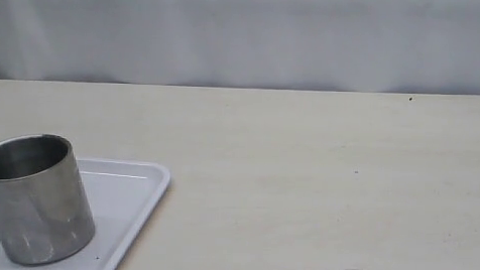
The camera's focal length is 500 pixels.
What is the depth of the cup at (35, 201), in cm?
40.3
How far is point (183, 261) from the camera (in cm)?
40.1
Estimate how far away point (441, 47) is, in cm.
64.1
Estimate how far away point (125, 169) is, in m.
0.506
